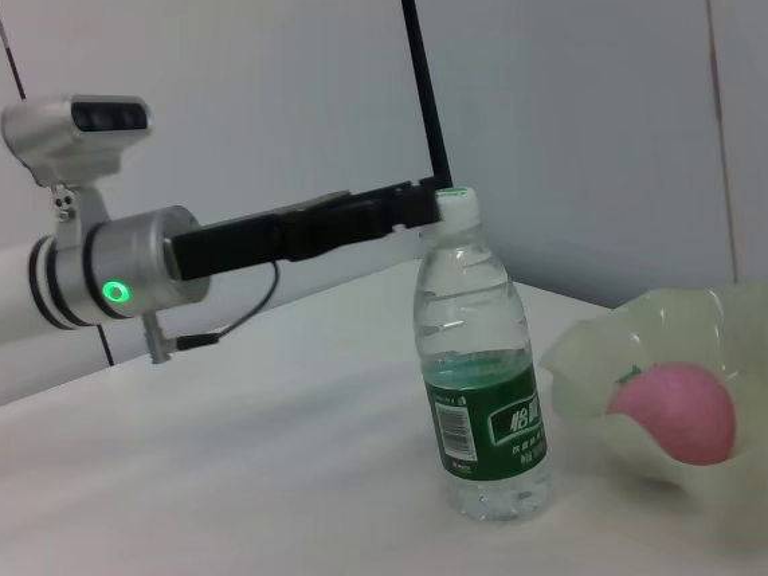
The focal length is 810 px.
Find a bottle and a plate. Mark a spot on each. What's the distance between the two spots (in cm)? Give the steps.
Bottle: at (481, 367), depth ≈ 40.7 cm
Plate: at (682, 336), depth ≈ 53.0 cm
Difference in the image plane ≈ 14.7 cm
Depth difference = 53.0 − 40.7 = 12.3 cm
Distance = √(difference in the image plane² + depth difference²) = √(14.7² + 12.3²) = 19.2 cm
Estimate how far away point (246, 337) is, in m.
0.81
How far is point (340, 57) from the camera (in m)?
0.87
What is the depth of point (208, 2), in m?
0.80
